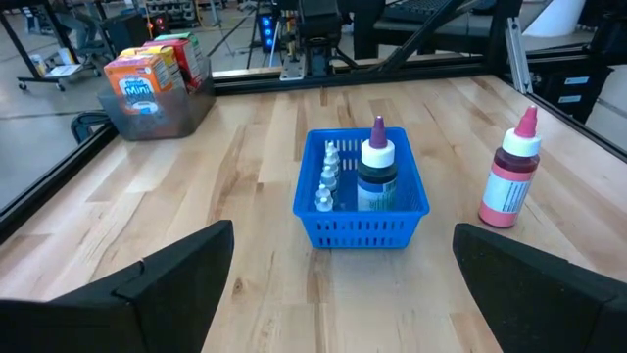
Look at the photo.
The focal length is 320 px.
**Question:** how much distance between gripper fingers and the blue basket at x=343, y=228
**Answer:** 172 mm in a straight line.

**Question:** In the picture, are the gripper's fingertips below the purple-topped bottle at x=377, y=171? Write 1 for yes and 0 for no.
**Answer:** 1.

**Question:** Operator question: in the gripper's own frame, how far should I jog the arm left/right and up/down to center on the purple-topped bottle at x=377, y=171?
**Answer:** The gripper should go 40 mm to the right and 28 mm down.

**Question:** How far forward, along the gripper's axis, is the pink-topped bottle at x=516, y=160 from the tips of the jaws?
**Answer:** About 162 mm, forward only.

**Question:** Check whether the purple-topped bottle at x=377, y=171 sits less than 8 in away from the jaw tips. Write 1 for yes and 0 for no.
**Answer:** 1

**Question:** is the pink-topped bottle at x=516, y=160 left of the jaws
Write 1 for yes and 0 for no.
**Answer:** 0

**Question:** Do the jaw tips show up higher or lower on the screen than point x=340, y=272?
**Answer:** The jaw tips are higher in the camera image.

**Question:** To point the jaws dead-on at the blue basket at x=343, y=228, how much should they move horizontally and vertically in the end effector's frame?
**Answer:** Aligning the claw with the blue basket at x=343, y=228 in the gripper's own frame takes 13 mm to the right and 81 mm down.

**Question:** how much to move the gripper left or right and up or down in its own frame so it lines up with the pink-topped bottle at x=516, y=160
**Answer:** To center the pink-topped bottle at x=516, y=160 on the tool axis, the gripper moves 160 mm to the right and 21 mm down.

